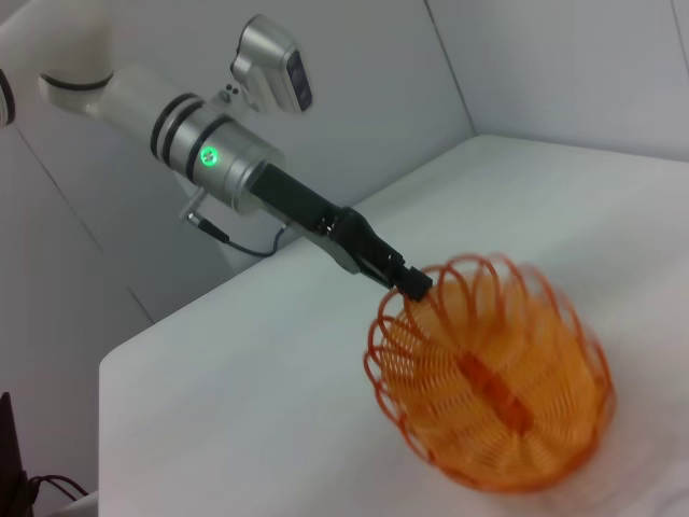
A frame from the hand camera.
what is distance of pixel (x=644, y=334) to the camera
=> It's roughly 43.5 cm from the lens.
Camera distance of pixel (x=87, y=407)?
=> Around 125.7 cm.
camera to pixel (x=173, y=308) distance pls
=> It's roughly 124.9 cm from the lens.
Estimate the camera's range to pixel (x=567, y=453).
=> Maybe 36.0 cm.
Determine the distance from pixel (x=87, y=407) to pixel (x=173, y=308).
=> It comes to 25.1 cm.
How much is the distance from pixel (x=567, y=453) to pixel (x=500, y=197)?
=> I'd say 41.2 cm.
